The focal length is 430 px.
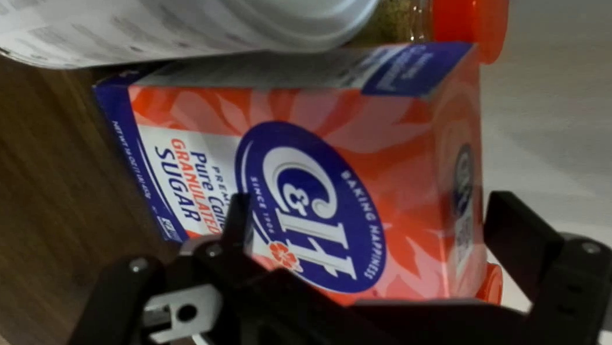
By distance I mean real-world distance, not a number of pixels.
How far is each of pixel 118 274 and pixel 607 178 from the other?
1.506 ft

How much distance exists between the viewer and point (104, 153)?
0.214m

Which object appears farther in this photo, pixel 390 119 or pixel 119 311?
pixel 390 119

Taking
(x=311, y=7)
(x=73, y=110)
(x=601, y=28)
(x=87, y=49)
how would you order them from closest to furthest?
(x=311, y=7), (x=87, y=49), (x=73, y=110), (x=601, y=28)

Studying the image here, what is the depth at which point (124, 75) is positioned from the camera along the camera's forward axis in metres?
0.193

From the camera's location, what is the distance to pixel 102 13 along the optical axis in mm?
109

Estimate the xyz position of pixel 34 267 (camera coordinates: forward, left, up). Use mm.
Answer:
(195, 126, -44)

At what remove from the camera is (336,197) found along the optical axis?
5.69 inches

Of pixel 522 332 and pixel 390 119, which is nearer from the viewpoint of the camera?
pixel 522 332

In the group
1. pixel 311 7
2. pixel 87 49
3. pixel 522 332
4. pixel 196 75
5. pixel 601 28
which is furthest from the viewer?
pixel 601 28

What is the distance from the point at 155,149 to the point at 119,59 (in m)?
0.058

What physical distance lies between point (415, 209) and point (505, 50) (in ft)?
1.115

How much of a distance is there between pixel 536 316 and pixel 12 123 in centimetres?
20.2

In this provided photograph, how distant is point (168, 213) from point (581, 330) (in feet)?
0.617

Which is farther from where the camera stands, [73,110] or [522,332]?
[73,110]

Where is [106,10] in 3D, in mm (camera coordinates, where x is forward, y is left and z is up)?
(107, 51, 41)

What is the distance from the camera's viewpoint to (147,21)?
0.105 meters

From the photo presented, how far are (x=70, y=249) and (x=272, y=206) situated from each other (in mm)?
113

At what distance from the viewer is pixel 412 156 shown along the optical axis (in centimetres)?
12.1

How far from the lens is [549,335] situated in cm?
7.8

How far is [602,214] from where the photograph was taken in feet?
1.448

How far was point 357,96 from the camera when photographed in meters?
0.121

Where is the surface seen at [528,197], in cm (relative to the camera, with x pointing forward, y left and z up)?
(48.0, -24.5, -2.8)
